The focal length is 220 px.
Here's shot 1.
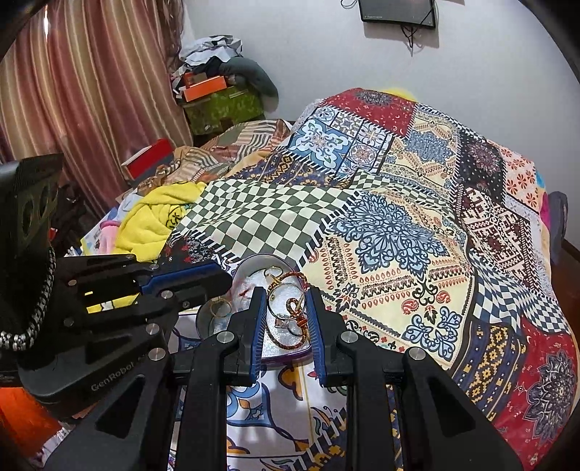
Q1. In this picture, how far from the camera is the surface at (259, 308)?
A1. From the viewpoint of this photo, the surface at (259, 308) is 4.0 inches away.

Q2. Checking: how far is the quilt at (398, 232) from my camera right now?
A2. The quilt at (398, 232) has a depth from the camera of 8.5 inches.

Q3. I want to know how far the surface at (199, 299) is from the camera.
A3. The estimated depth of the surface at (199, 299) from the camera is 4.9 inches.

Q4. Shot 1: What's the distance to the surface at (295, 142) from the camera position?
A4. The camera sees the surface at (295, 142) at a depth of 18.4 inches.

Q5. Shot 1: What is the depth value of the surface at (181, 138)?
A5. The z-distance from the camera to the surface at (181, 138) is 60.3 inches.

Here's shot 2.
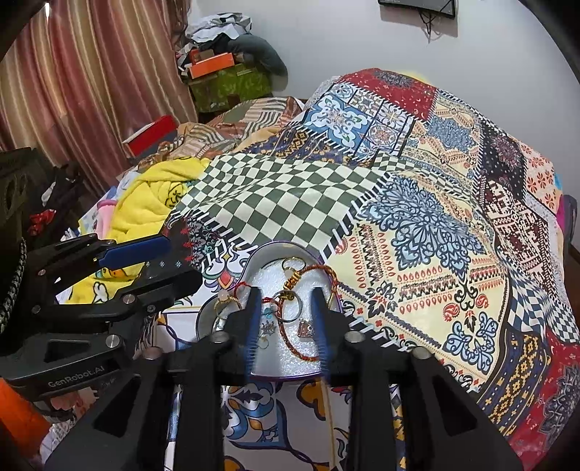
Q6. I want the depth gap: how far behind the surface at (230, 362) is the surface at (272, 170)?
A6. Along the optical axis, the surface at (272, 170) is offset behind the surface at (230, 362) by 8.0 inches.

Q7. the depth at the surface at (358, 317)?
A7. The distance between the lens and the surface at (358, 317) is 6.0 inches.

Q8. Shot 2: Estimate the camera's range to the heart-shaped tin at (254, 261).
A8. The heart-shaped tin at (254, 261) has a depth from the camera of 6.5 inches.

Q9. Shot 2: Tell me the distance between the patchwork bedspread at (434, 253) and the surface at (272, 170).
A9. The direct distance between the patchwork bedspread at (434, 253) and the surface at (272, 170) works out to 8.1 inches.

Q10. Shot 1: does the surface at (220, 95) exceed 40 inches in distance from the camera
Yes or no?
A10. yes

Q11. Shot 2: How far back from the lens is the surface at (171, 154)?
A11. Seen from the camera, the surface at (171, 154) lies at a depth of 27.6 inches.

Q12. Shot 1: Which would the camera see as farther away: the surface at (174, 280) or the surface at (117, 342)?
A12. Of the surface at (174, 280) and the surface at (117, 342), the more remote from the camera is the surface at (174, 280).

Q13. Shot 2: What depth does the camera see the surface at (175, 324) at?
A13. The distance between the camera and the surface at (175, 324) comes out to 6.6 inches.

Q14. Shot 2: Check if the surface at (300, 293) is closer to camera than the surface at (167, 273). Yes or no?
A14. no

